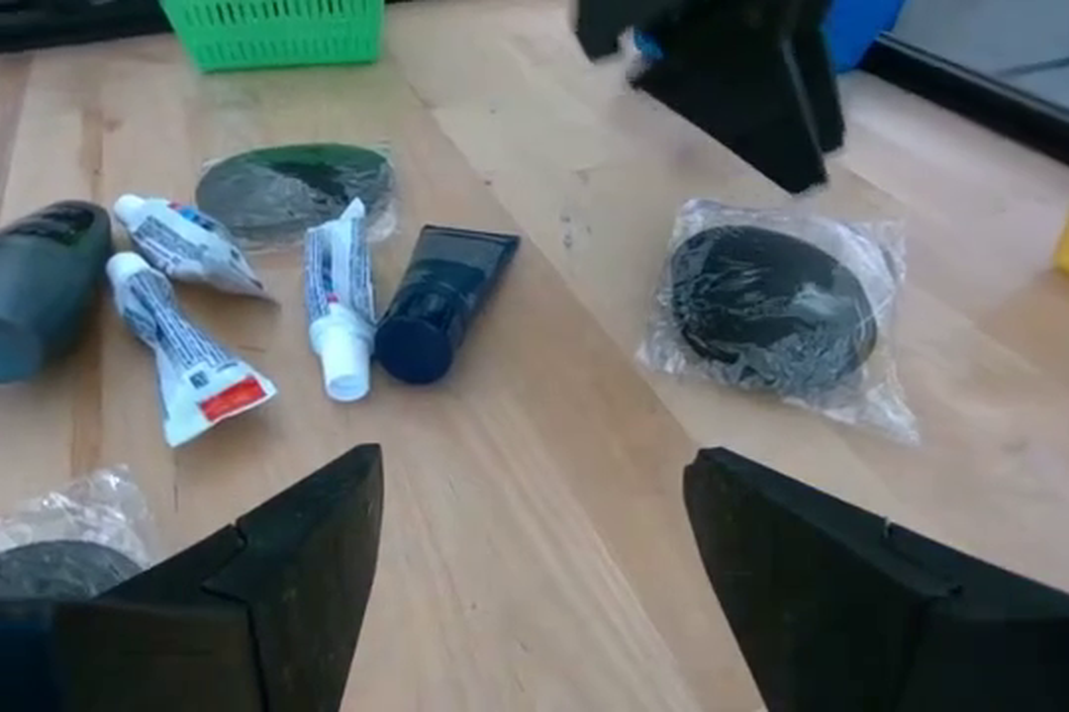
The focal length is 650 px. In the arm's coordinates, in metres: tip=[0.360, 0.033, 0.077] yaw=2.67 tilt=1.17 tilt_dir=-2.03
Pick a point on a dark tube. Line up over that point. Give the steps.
Dark tube: pixel (460, 260)
Where the gripper would land: (524, 664)
Offset right in the picture ≈ -0.017 m
Offset up in the picture ≈ 0.155 m
Picture right, in the arm's axes = (cos(yaw), sin(yaw)) = (cos(2.67), sin(2.67)) = (-0.891, 0.454)
Picture up, in the arm's axes = (-sin(yaw), cos(yaw)) = (-0.454, -0.891)
Move = offset right * picture right + offset up * picture up = -0.017 * (-0.891, 0.454) + 0.155 * (-0.454, -0.891) = (-0.055, -0.146) m
New position = tip + move = (0.360, 0.033) + (-0.055, -0.146) = (0.305, -0.113) m
Length of the move = sqrt((-0.055)^2 + (-0.146)^2) = 0.156 m
Lined up already (within 0.02 m)? 0.156 >= 0.02, so no
